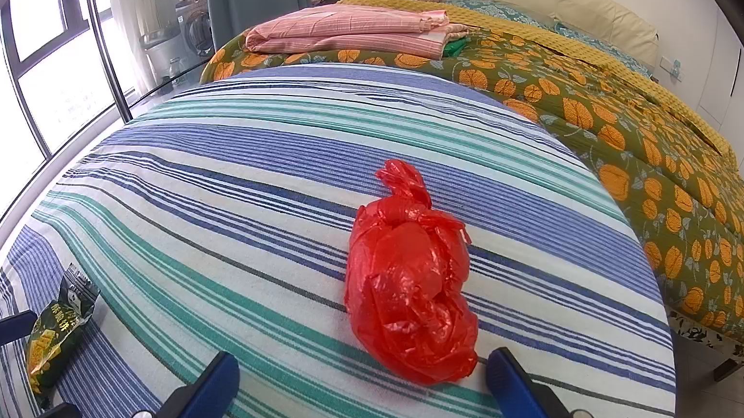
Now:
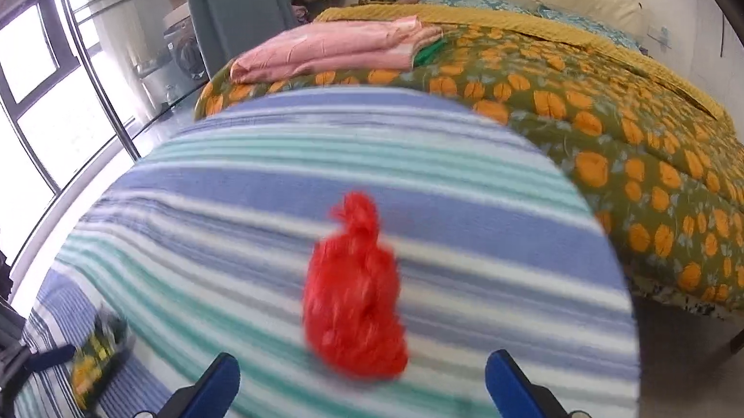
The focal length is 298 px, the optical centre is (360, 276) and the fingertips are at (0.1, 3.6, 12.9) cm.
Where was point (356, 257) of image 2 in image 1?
[420, 223]
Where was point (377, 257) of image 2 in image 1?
[445, 227]
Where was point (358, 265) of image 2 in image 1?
[425, 233]
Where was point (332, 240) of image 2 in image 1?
[384, 203]
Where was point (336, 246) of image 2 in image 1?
[391, 211]
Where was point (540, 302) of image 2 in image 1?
[592, 303]
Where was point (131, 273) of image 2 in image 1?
[113, 233]
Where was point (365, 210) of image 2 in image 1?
[414, 178]
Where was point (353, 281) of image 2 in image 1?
[423, 250]
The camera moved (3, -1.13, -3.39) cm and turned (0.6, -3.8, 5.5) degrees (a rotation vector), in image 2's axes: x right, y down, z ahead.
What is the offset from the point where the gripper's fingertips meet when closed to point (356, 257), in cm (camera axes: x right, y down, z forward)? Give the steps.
Match in image 1: (420, 223)
Lens distortion: small
With the camera's turn undone = (420, 223) rotated by (-0.6, 3.8, -5.5) degrees = (435, 219)
Parallax in x = 435 - 356 = 79 px
Pixels from centre = 435 - 360 = 75 px
Depth = (focal length * move right - pixels from centre * move ahead) / parallax = (298 * 3 - 75 * (-3.39)) / 79 = (894 - (-254.25)) / 79 = 1148.25 / 79 = 14.5 cm
Right of the camera = (x - centre x) * depth / focal length = (356 - 360) * 14.5 / 298 = -0.2 cm
Down from the camera = (y - centre y) * depth / focal length = (257 - 276) * 14.5 / 298 = -0.9 cm
From the fingertips = (right, down, depth) - fingertips = (-0.2, -0.9, 14.5) - (0.1, 3.6, 12.9) = (-0.3, -4.5, 1.6) cm
Between the fingers? no
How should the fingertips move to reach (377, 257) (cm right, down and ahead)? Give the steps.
Match in image 1: (445, 227)
Lens distortion: small
With the camera's turn undone = (445, 227) rotated by (-0.6, 3.8, -5.5) degrees = (462, 220)
Parallax in x = 462 - 377 = 85 px
Pixels from centre = 462 - 360 = 102 px
Depth = (focal length * move right - pixels from centre * move ahead) / parallax = (298 * 3 - 102 * (-3.39)) / 85 = (894 - (-345.78)) / 85 = 1239.78 / 85 = 14.6 cm
Right of the camera = (x - centre x) * depth / focal length = (377 - 360) * 14.6 / 298 = 0.8 cm
Down from the camera = (y - centre y) * depth / focal length = (257 - 276) * 14.6 / 298 = -0.9 cm
From the fingertips = (right, down, depth) - fingertips = (0.8, -0.9, 14.6) - (0.1, 3.6, 12.9) = (0.7, -4.5, 1.7) cm
Between the fingers? no
